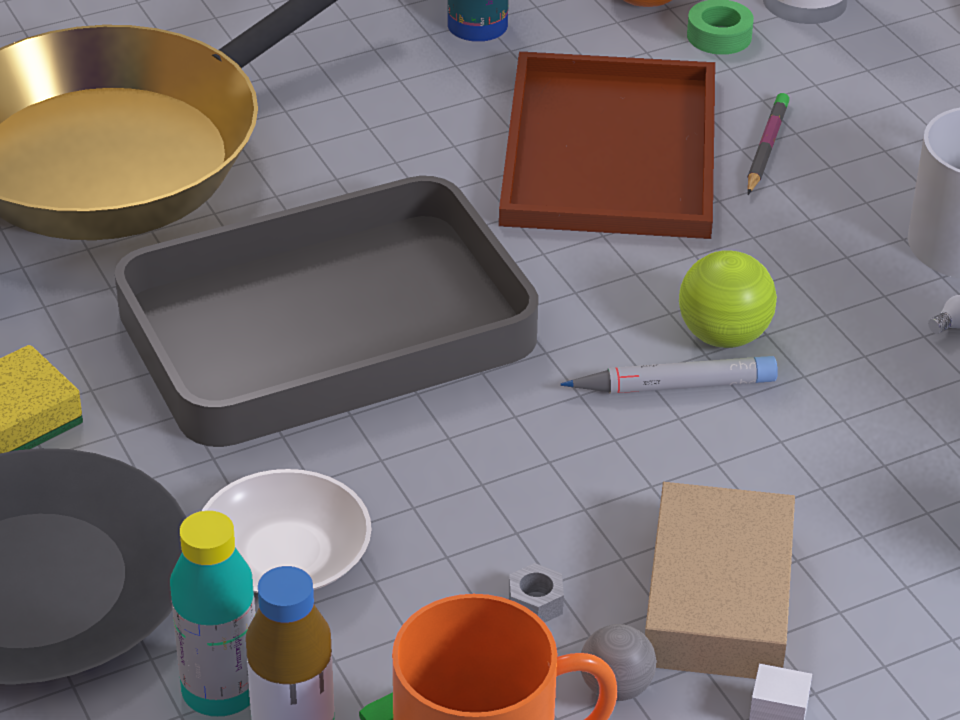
[INFO] viewer distance to the ball near (727, 299) (metres): 1.6
[INFO] the marker near (680, 375) depth value (metres): 1.6
[INFO] farther-by the pan near (125, 123) vs the spot at pixel (433, 718) (metres): 0.6
[INFO] the spot at pixel (311, 161) camera depth (metres): 1.8
[INFO] camera depth of the bulb near (947, 316) (metres): 1.7
[INFO] range to the spot at pixel (728, 273) (metres): 1.6
